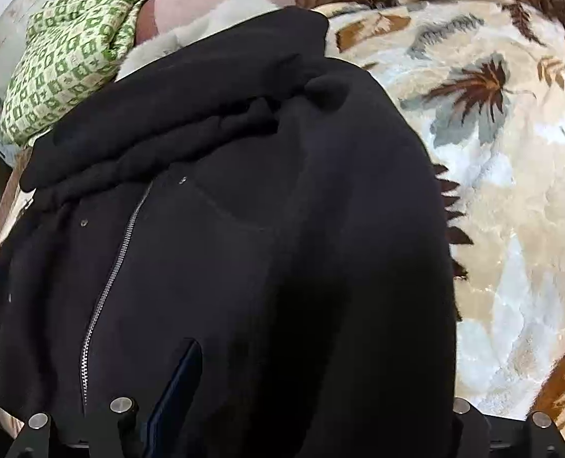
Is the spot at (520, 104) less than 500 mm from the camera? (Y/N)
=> Y
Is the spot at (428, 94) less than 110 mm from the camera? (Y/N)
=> N
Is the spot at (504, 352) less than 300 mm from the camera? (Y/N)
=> Y
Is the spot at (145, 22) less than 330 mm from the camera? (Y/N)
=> N
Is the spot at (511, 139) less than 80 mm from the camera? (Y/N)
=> N
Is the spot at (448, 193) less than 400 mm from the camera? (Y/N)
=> Y
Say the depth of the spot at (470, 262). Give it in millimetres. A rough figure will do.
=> 143
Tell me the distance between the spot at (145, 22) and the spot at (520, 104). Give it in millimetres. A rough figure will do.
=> 746
